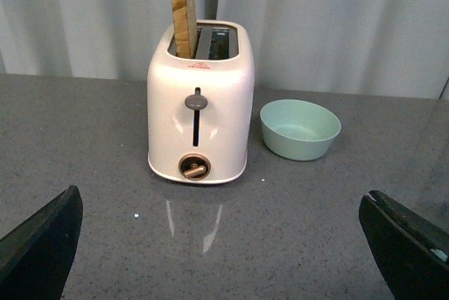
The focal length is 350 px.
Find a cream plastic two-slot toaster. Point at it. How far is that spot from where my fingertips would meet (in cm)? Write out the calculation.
Where the fingertips would meet: at (217, 200), depth ≈ 10.2 cm
Cream plastic two-slot toaster: at (199, 96), depth ≈ 36.6 cm
Forward = object depth - fingertip depth = 36.6 - 10.2 = 26.4 cm
Right of the fingertips ≈ 0.5 cm
Down from the fingertips ≈ -5.3 cm
Straight-line distance = √(forward² + right² + down²) = √(26.4² + 0.5² + (-5.3)²) = 26.9 cm
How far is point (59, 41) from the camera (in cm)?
71.9
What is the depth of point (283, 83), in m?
0.73
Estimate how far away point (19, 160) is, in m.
0.50
